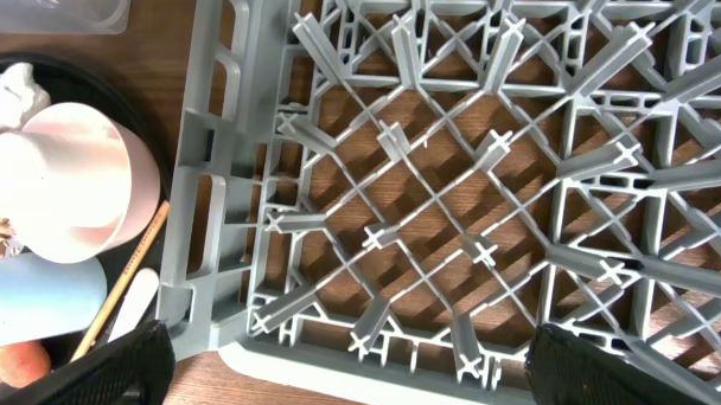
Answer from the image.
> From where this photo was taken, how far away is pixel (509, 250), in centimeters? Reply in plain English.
In camera coordinates, pixel (509, 250) has a depth of 26.8 cm.
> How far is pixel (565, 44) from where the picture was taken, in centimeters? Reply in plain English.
The camera is separated from pixel (565, 44) by 24.7 cm.
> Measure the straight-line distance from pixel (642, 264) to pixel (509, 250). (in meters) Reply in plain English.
The segment joining pixel (642, 264) and pixel (509, 250) has a length of 0.076 m.
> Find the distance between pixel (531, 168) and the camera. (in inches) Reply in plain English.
From where the picture was taken, pixel (531, 168) is about 10.5 in away.
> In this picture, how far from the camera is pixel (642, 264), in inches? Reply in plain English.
Pixel (642, 264) sits 9.3 in from the camera.
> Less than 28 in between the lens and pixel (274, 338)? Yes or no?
yes
